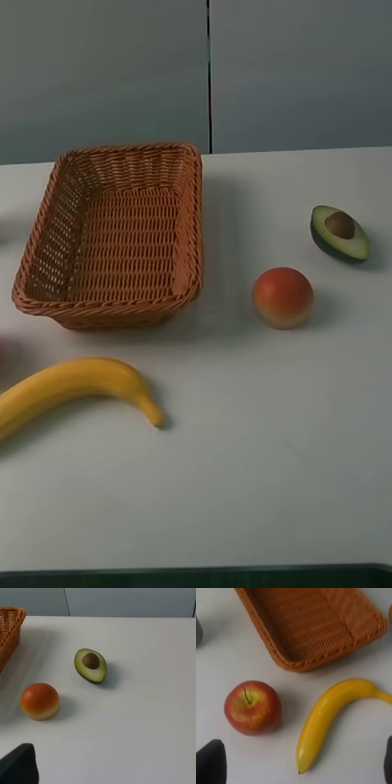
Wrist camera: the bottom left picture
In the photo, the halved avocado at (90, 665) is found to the left of the gripper.
